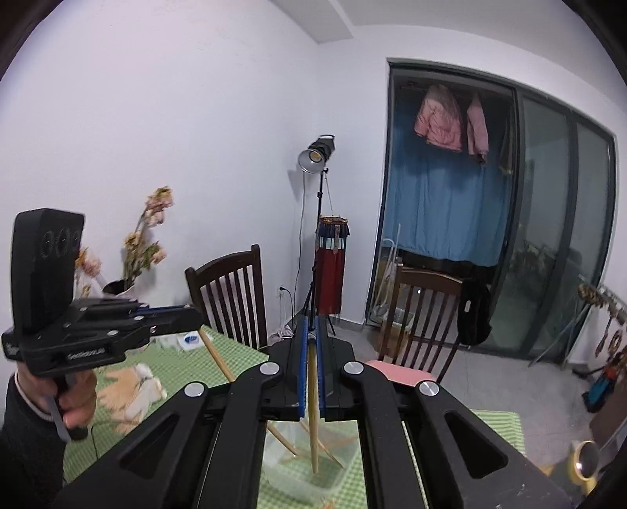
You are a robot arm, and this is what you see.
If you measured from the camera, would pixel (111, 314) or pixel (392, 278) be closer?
pixel (111, 314)
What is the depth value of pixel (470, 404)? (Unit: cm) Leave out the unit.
118
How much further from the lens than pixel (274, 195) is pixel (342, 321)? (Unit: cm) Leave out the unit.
61
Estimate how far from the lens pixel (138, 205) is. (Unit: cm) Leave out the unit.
69
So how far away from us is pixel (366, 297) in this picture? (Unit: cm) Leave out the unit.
199
